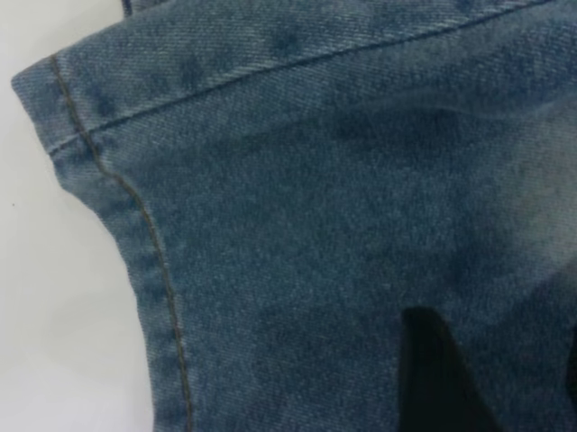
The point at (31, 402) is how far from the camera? 19.5cm
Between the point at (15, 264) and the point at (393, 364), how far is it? 13.3cm
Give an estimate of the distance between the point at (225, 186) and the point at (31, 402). 10.8cm
